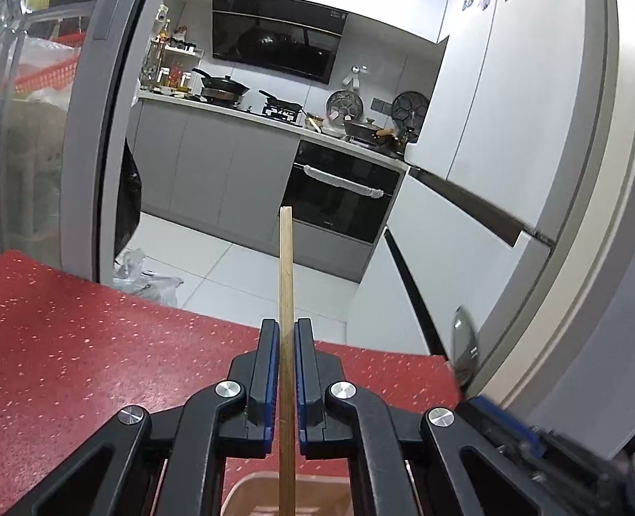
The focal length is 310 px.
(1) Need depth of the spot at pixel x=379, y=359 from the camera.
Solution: 0.449 metres
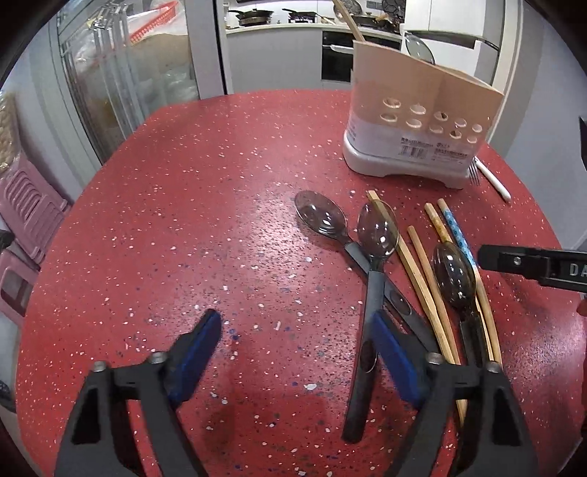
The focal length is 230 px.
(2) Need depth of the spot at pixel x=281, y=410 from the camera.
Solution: 0.104 metres
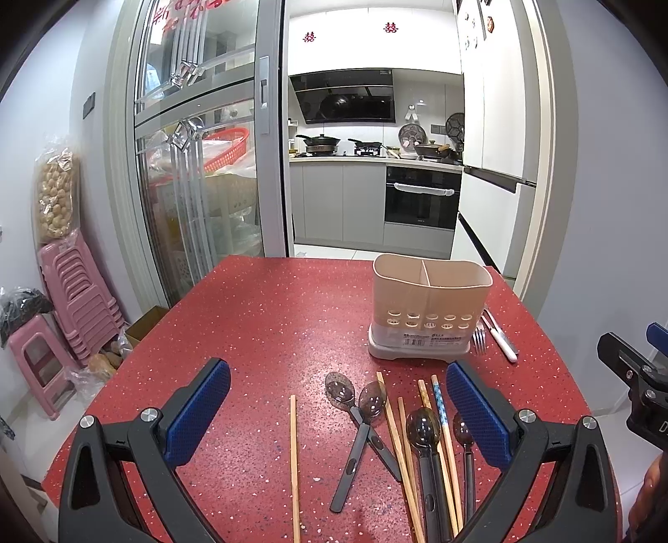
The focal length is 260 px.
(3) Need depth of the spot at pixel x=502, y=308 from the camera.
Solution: 0.455 metres
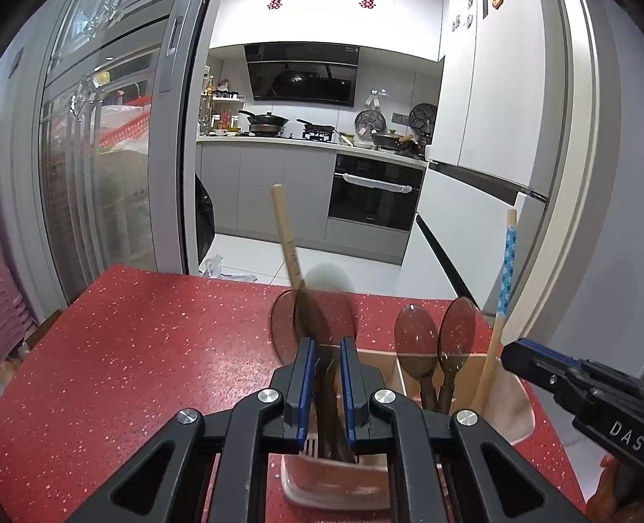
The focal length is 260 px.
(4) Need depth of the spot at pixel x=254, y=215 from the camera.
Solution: 1.926 metres
